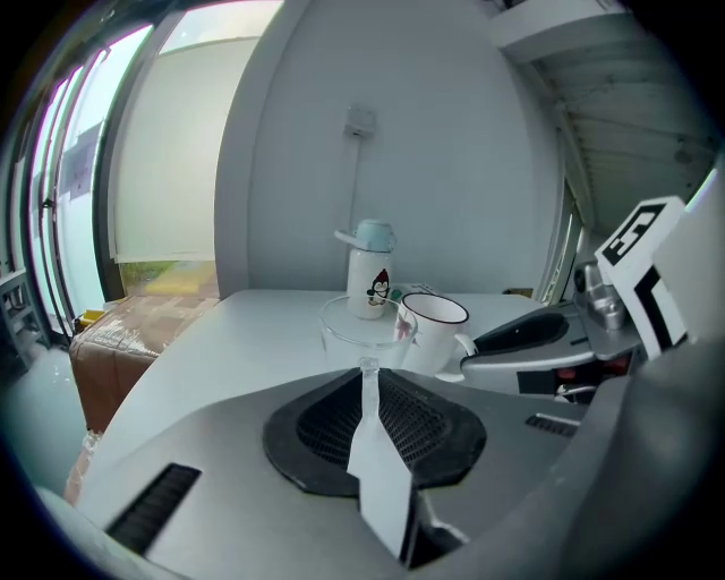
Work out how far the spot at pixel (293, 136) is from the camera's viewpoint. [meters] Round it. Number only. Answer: 0.34
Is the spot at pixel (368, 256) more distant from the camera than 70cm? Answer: No
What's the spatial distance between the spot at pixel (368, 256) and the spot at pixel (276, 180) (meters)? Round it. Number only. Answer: 0.34
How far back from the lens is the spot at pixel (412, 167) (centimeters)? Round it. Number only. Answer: 48
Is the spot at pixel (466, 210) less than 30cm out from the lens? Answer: No
